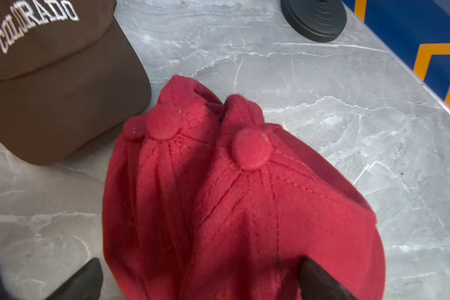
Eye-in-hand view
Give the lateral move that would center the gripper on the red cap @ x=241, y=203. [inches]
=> 0.6 right
